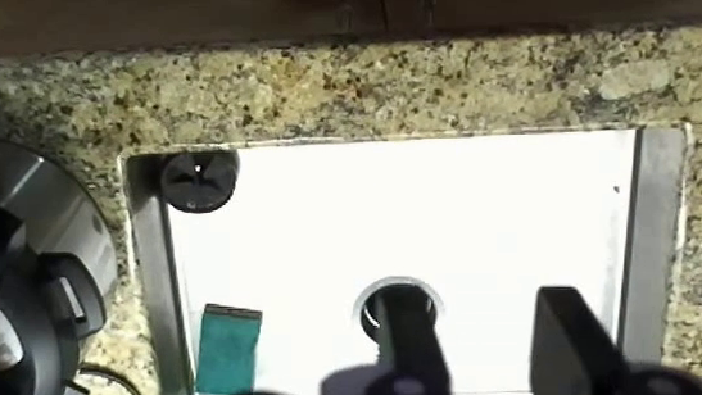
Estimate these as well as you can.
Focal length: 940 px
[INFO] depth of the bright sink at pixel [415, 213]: 107.5 centimetres.
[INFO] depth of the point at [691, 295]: 92.7 centimetres.
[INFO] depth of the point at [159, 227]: 102.3 centimetres.
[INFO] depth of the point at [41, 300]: 68.5 centimetres.
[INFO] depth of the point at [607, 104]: 85.5 centimetres.
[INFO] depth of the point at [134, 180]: 91.7 centimetres.
